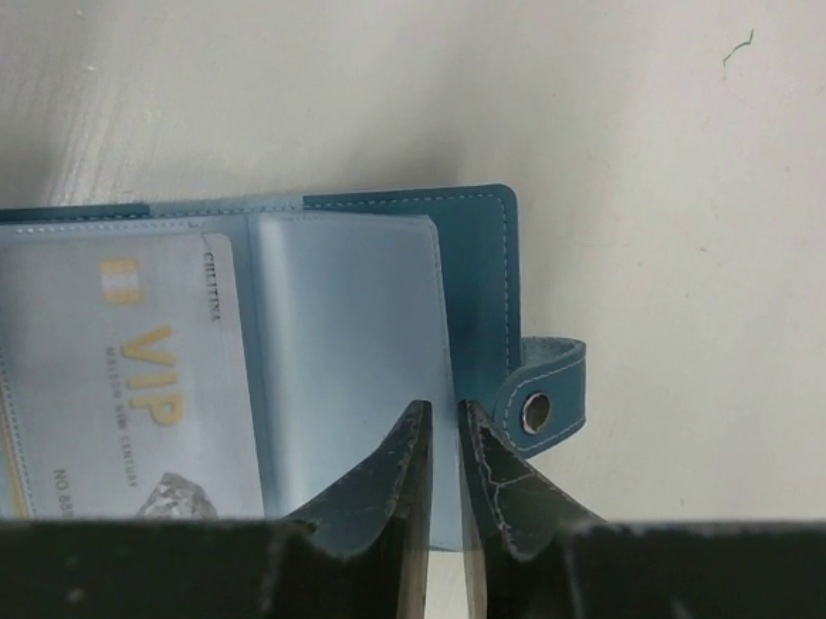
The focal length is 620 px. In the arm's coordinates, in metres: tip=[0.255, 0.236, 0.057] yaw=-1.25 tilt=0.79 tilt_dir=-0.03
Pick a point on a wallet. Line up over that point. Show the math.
Wallet: pixel (375, 276)
Where the gripper would land: (433, 404)
Error right in the image ~ -0.012 m
Error up in the image ~ 0.033 m
Image right, in the arm's axes = (cos(yaw), sin(yaw)) = (cos(-1.25), sin(-1.25)) = (0.315, -0.949)
Image up, in the arm's axes = (-sin(yaw), cos(yaw)) = (0.949, 0.315)
Move = error right * image right + error up * image up = -0.012 * (0.315, -0.949) + 0.033 * (0.949, 0.315) = (0.028, 0.022) m
Goal = tip + move = (0.255, 0.236) + (0.028, 0.022) = (0.283, 0.258) m
Distance to move = sqrt(0.028**2 + 0.022**2) = 0.036 m
Lined up to begin with (within 0.02 m)? 0.036 >= 0.02, so no
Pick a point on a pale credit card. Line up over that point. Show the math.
Pale credit card: pixel (112, 308)
Where the gripper would land: (433, 404)
Error right in the image ~ -0.076 m
Error up in the image ~ 0.024 m
Image right, in the arm's axes = (cos(yaw), sin(yaw)) = (cos(-1.25), sin(-1.25)) = (0.315, -0.949)
Image up, in the arm's axes = (-sin(yaw), cos(yaw)) = (0.949, 0.315)
Move = error right * image right + error up * image up = -0.076 * (0.315, -0.949) + 0.024 * (0.949, 0.315) = (-0.001, 0.080) m
Goal = tip + move = (0.255, 0.236) + (-0.001, 0.080) = (0.254, 0.316) m
Distance to move = sqrt((-0.001)**2 + 0.080**2) = 0.080 m
Lined up to begin with (within 0.02 m)? 0.080 >= 0.02, so no
